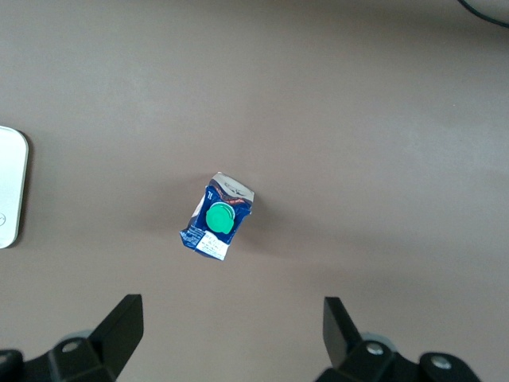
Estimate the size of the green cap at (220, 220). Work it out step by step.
Physical span ≈ 3.4 cm
Opposite edges: (220, 202), (220, 231)
Span in the image = 231 - 202 = 29 px
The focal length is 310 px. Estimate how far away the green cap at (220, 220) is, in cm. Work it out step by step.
Depth = focal length · physical span / span in the image = 310 · 3.4 / 29 = 36.3 cm
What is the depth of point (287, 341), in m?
0.584
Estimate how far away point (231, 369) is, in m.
0.593
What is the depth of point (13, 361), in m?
0.098
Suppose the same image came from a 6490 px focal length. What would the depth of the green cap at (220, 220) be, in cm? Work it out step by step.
Depth = focal length · physical span / span in the image = 6490 · 3.4 / 29 = 760.9 cm
